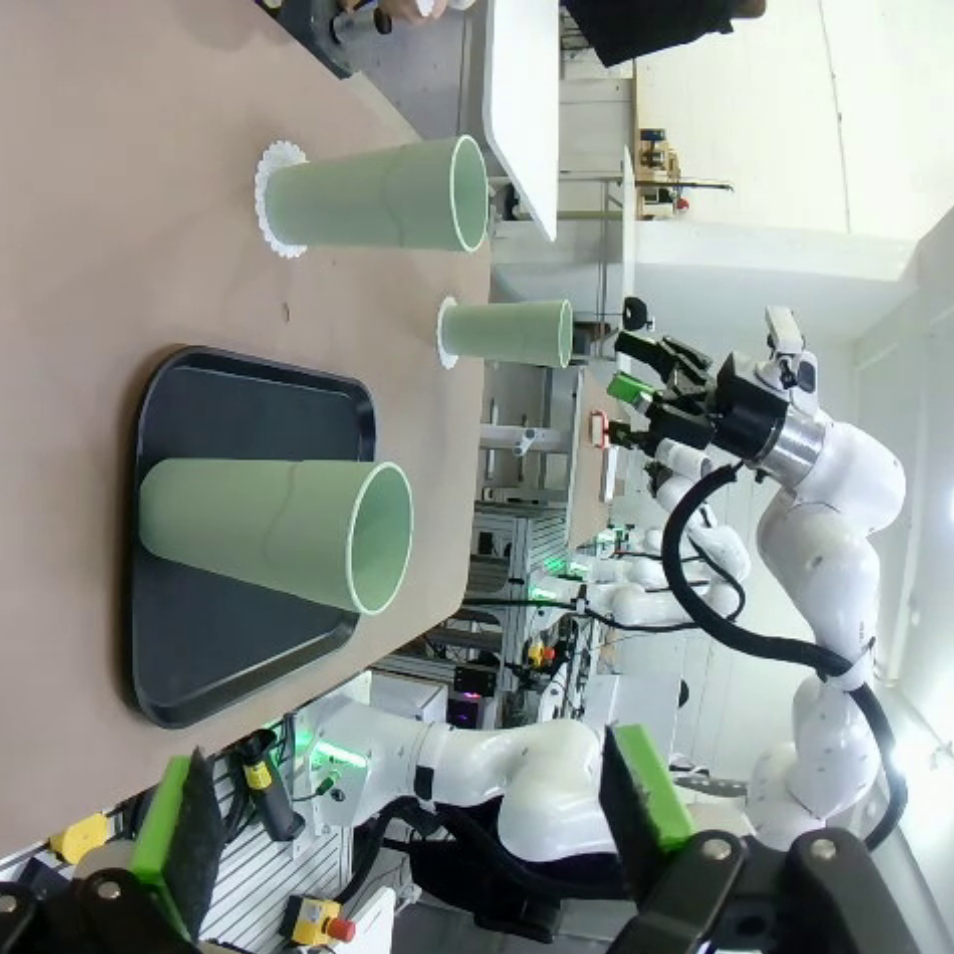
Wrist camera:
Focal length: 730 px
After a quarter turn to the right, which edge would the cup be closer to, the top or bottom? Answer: top
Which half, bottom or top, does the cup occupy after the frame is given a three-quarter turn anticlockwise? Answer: top
